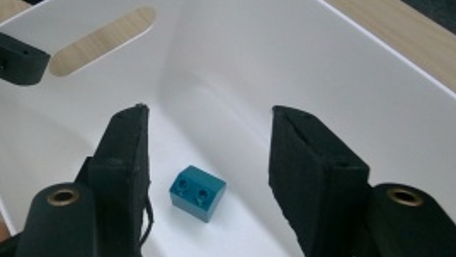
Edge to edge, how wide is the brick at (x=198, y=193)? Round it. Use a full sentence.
The span of the brick at (x=198, y=193) from edge to edge is 4 centimetres.
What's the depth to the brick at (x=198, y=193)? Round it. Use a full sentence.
The camera sees the brick at (x=198, y=193) at a depth of 26 centimetres.
